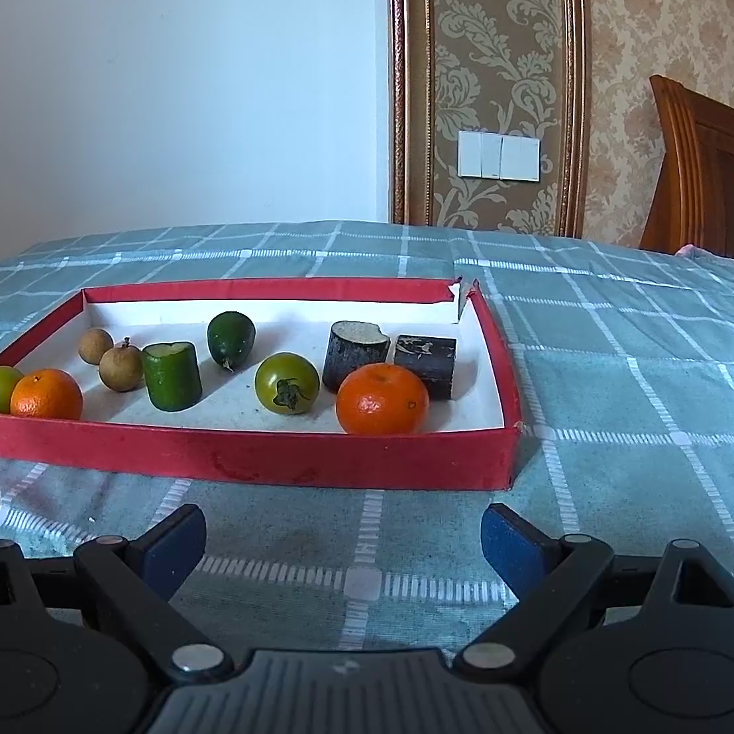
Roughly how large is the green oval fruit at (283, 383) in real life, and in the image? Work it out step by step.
Physical span ≈ 3.5 cm
Opposite edges: (254, 383), (319, 383)
Apparent span = 319 − 254 = 65 px
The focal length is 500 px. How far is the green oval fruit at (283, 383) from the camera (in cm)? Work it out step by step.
Depth = focal length × physical span ÷ apparent span = 500 × 3.5 ÷ 65 = 26.9 cm
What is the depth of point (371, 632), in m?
0.160
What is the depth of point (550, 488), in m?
0.219
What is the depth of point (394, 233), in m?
0.631
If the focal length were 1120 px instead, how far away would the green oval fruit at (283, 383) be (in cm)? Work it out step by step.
Depth = focal length × physical span ÷ apparent span = 1120 × 3.5 ÷ 65 = 60.3 cm
